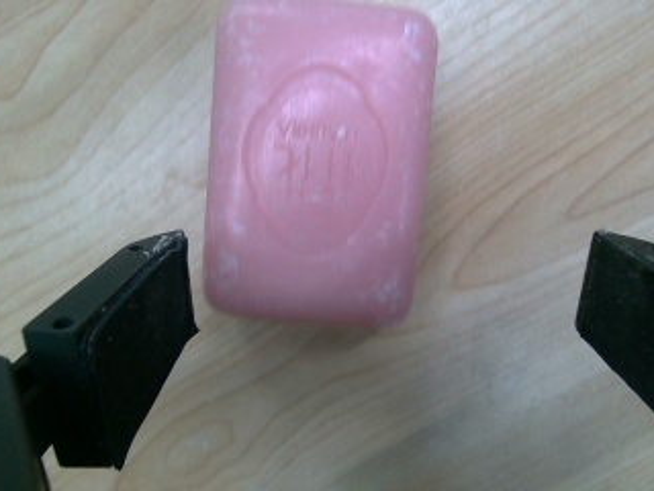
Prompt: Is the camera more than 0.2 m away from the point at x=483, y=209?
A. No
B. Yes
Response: A. No

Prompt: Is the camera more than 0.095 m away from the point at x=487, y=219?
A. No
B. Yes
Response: B. Yes

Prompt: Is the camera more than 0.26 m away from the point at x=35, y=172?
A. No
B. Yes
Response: A. No

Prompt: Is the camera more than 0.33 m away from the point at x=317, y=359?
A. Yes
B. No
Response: B. No

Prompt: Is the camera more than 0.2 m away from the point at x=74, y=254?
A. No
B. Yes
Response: A. No

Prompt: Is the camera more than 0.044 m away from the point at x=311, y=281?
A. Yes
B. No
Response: A. Yes

